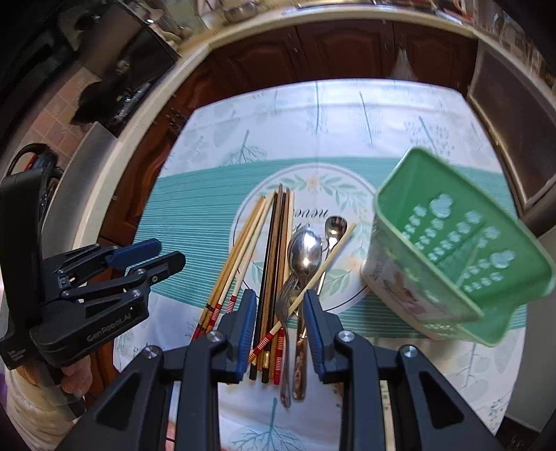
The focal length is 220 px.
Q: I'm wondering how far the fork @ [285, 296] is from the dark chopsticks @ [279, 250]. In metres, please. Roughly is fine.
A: 0.05
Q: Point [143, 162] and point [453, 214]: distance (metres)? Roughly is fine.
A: 0.56
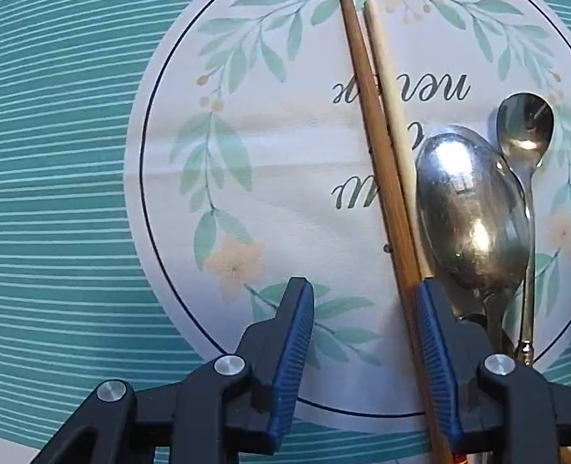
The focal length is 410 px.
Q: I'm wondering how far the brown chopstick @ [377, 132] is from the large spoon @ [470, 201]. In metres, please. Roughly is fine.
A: 0.04
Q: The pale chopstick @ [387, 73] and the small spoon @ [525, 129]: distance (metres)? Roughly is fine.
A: 0.05
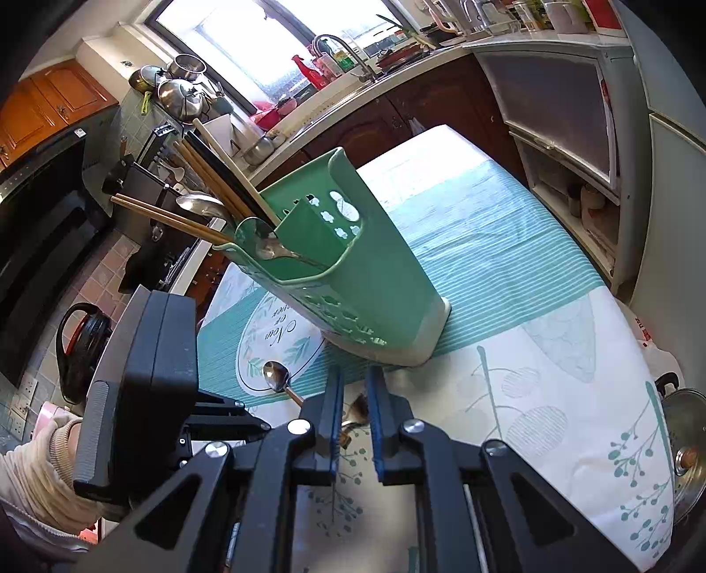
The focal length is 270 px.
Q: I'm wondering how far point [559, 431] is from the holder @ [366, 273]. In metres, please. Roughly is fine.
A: 0.14
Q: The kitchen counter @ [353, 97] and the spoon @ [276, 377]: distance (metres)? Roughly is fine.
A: 0.95
